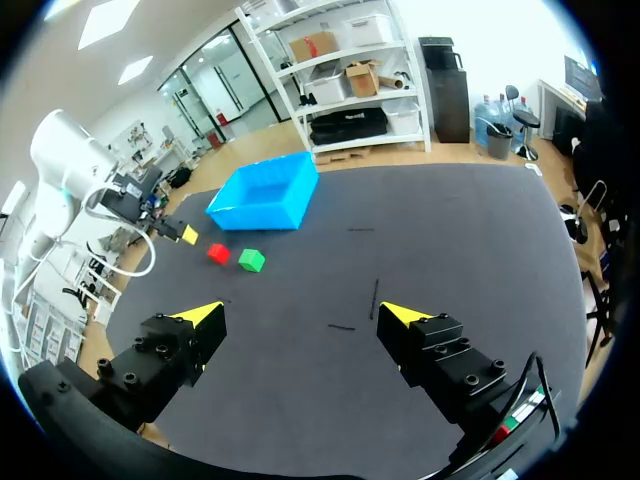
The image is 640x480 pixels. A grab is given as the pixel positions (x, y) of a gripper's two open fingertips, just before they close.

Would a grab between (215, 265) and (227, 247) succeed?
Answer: Yes

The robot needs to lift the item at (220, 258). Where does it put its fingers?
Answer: [[212, 265], [229, 245]]

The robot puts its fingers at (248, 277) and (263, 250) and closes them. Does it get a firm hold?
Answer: Yes

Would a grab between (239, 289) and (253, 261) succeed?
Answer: No

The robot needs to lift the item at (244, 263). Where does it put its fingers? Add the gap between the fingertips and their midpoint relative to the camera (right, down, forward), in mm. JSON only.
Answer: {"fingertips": [[244, 281], [264, 245]], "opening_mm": 79, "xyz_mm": [-99, 55, 378]}

